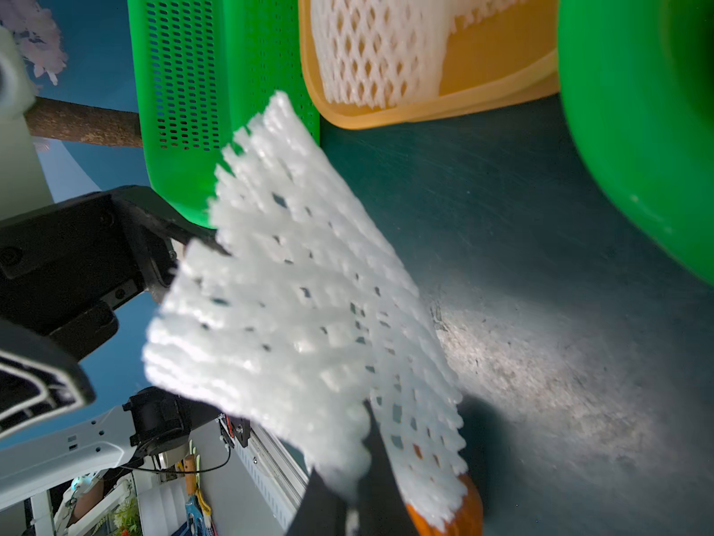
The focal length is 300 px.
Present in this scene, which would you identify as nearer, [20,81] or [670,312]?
[20,81]

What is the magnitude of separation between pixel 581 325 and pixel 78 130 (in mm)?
616

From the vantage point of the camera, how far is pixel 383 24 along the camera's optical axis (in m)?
0.127

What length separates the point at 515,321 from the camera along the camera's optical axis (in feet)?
0.593

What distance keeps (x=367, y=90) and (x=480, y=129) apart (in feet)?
0.247

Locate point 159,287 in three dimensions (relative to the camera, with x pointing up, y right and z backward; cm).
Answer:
(-1.0, -11.5, -16.9)

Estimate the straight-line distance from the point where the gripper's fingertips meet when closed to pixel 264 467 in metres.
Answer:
0.459

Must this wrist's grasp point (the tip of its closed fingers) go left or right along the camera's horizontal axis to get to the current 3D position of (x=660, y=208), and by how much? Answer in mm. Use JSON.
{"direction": "right", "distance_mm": 67}

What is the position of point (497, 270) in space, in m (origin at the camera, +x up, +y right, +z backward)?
(-0.001, 0.083, -0.183)

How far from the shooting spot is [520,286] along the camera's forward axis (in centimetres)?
17.6

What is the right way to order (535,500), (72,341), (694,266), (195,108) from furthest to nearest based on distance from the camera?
(195,108) > (535,500) > (72,341) > (694,266)

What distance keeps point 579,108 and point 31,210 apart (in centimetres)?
20.4

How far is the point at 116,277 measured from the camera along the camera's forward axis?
16.1 cm

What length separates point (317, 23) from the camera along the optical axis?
0.142 meters

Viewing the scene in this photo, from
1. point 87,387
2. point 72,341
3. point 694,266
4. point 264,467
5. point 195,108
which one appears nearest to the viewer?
point 694,266

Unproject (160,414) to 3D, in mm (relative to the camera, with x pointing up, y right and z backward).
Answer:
(-211, -306, -463)

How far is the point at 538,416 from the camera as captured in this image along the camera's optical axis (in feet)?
0.592

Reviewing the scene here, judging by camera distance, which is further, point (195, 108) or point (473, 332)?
point (195, 108)

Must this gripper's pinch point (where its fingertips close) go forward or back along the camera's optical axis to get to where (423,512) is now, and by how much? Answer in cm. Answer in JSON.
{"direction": "forward", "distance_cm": 2.4}

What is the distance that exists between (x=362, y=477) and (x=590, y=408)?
6.00 inches

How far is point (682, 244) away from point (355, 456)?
81mm

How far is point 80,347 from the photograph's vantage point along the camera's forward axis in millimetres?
140

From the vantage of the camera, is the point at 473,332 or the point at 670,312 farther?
the point at 473,332

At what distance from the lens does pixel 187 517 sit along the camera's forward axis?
81.3 centimetres

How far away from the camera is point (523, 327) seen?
178 mm

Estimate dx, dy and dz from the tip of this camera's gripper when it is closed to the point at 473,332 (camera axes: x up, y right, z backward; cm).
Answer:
(0.8, 7.9, -10.2)

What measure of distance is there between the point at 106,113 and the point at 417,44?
0.522 metres
